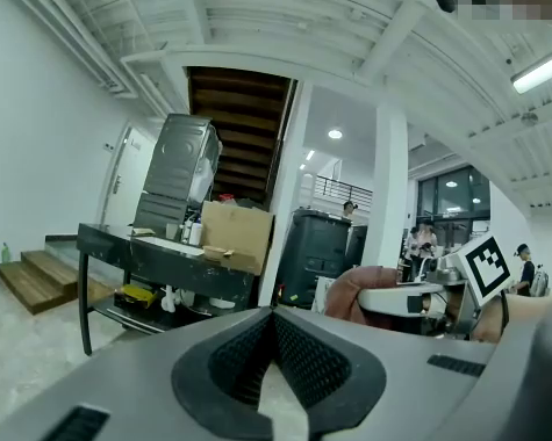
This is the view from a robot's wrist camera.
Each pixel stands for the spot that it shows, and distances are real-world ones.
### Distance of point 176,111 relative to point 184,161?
6.2 feet.

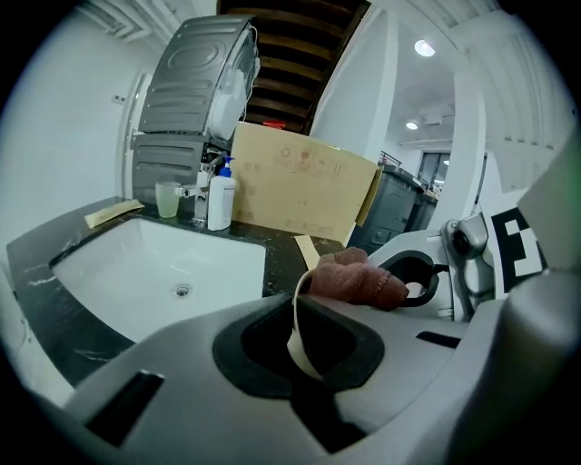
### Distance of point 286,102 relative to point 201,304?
7.7 feet.

